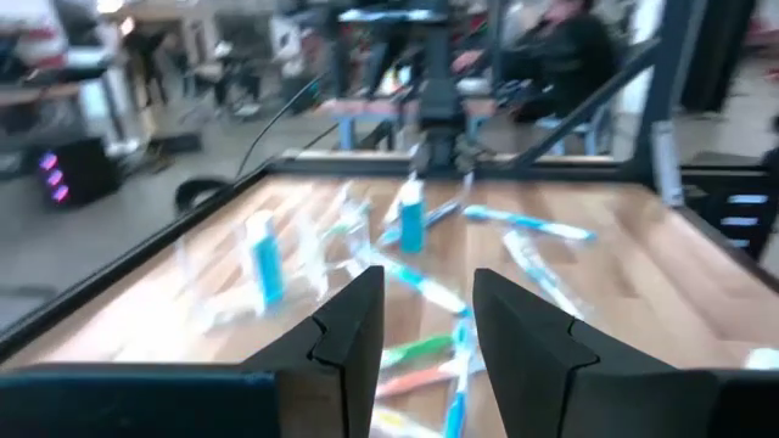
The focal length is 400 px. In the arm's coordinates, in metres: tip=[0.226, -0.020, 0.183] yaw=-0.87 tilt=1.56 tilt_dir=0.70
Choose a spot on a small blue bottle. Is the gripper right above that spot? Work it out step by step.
Small blue bottle: pixel (261, 235)
Where the gripper would land: below the picture
Error right in the picture ≈ -0.137 m
Error up in the picture ≈ 0.263 m
Picture right, in the arm's axes = (cos(yaw), sin(yaw)) = (cos(-0.87), sin(-0.87)) = (0.645, -0.764)
Picture up, in the arm's axes = (-sin(yaw), cos(yaw)) = (0.764, 0.645)
Move = error right × picture right + error up × picture up = -0.137 × (0.645, -0.764) + 0.263 × (0.764, 0.645) = (0.113, 0.274) m
Target = tip + move = (0.226, -0.020) + (0.113, 0.274) = (0.339, 0.254) m
Distance to move = √(0.113² + 0.274²) = 0.296 m
Lined up (within 0.02 m)? 0.296 ≥ 0.02, so no
